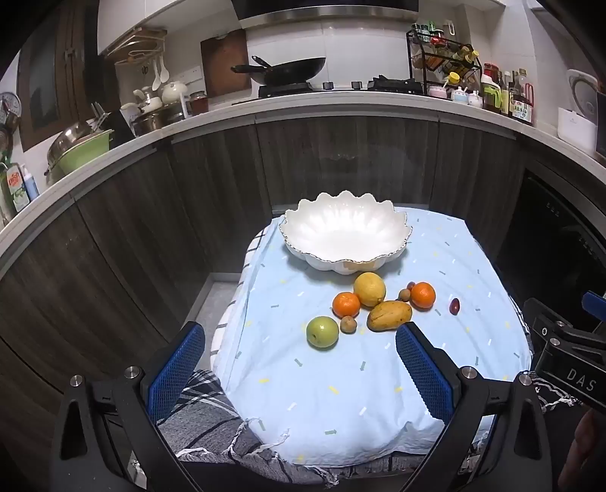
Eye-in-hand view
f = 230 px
[request] Estimate, in the real 3D scene, the distance from pixel (489,315) to pixel (434,214).
[a] 17.8 centimeters
[b] 8.8 centimeters
[c] 36.0 centimeters
[reply] c
[request] What is the true 3D distance from pixel (367,232) to pixel (356,139)?
[a] 31.9 centimeters
[b] 15.2 centimeters
[reply] a
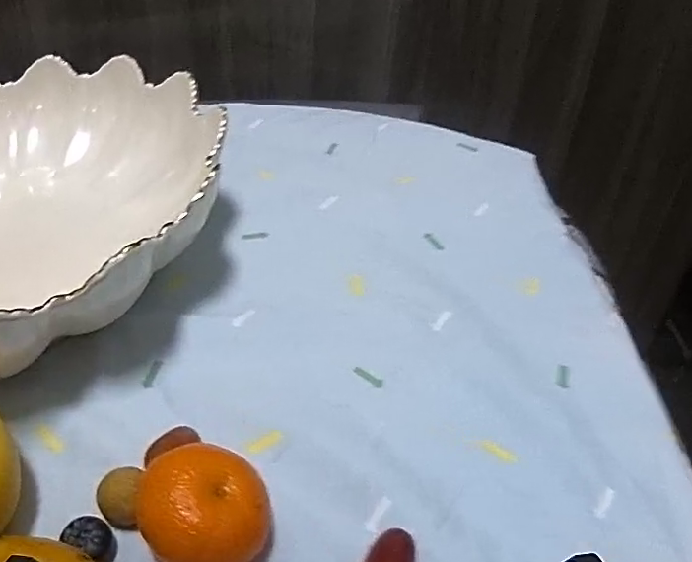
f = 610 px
[request] Estimate, in the real 3D scene, the distance from pixel (444,57) to pixel (684,197).
[a] 19.8 centimeters
[b] 38.1 centimeters
[reply] b
[request] What is the true 3D distance from pixel (118,386) to pixel (276,290)?
[a] 47.3 centimeters
[b] 27.7 centimeters
[c] 9.5 centimeters
[d] 16.2 centimeters
[reply] c
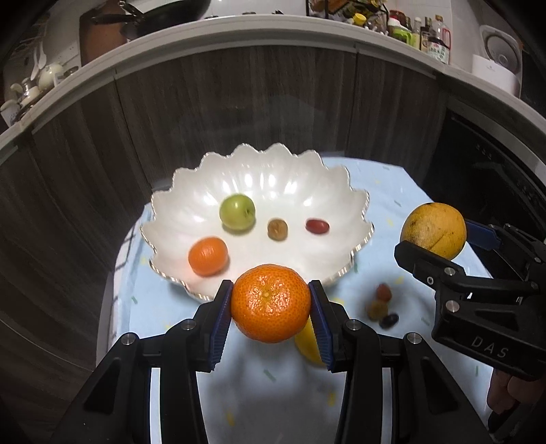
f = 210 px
[request] Estimate, in the real 3D scene, the distance from pixel (140,151) to pixel (413,193).
[a] 64.0 centimeters
[b] 90.7 centimeters
[reply] a
[request] What is the true 3D distance from pixel (343,115) to pixel (310,95)?
[a] 2.8 centimeters
[b] 11.7 centimeters
[c] 5.7 centimeters
[reply] b
